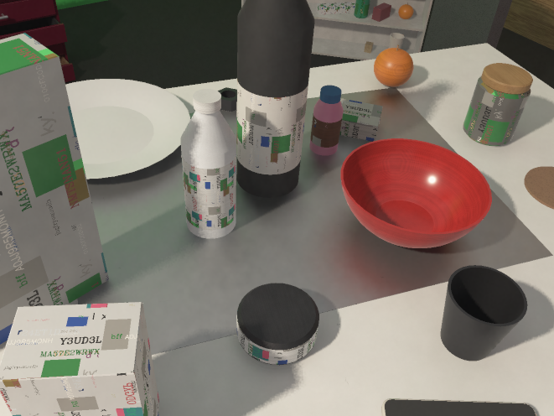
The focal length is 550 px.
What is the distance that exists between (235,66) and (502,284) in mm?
2234

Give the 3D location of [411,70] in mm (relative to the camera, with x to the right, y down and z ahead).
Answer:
(236, -242, 972)

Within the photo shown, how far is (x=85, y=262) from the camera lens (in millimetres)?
591

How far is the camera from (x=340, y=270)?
663 mm

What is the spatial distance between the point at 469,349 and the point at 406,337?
0.218ft

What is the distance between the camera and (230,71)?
2.59m

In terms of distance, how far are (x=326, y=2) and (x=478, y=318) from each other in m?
2.45

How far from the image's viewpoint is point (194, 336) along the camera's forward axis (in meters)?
0.58

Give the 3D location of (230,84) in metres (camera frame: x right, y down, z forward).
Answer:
(-0.081, -0.218, 0.980)

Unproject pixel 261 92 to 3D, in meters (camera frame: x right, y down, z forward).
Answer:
(-0.019, -0.135, 0.651)

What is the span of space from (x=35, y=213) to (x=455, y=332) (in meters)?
0.42

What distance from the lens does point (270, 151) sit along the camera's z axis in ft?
2.31

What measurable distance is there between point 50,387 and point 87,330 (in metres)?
0.04

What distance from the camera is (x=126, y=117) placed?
87.4 centimetres

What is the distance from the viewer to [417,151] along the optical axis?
0.76 m

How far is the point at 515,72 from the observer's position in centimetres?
83.8

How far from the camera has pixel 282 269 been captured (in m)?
0.66
